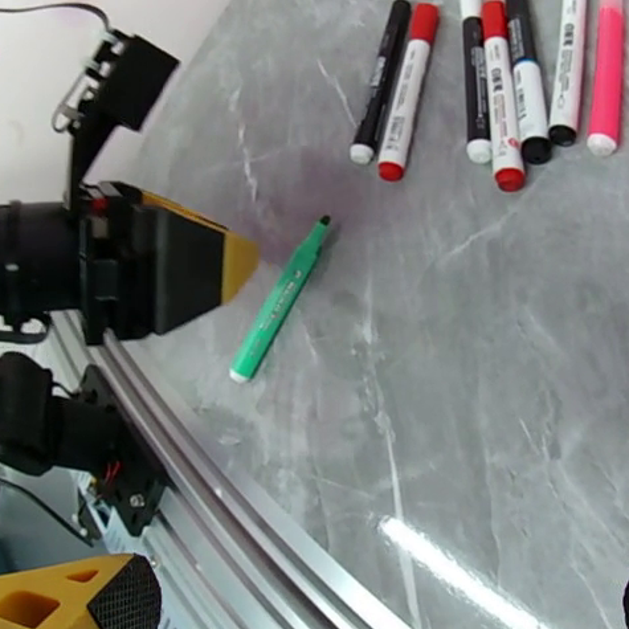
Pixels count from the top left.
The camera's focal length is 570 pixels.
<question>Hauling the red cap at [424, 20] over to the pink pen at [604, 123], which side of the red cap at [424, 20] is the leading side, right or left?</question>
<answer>right</answer>
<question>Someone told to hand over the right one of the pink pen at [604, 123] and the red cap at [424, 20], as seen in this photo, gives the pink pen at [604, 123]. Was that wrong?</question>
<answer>no</answer>
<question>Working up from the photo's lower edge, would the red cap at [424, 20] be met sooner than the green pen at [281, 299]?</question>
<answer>no</answer>
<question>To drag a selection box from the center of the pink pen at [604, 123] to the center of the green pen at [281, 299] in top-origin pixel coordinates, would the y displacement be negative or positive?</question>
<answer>positive</answer>
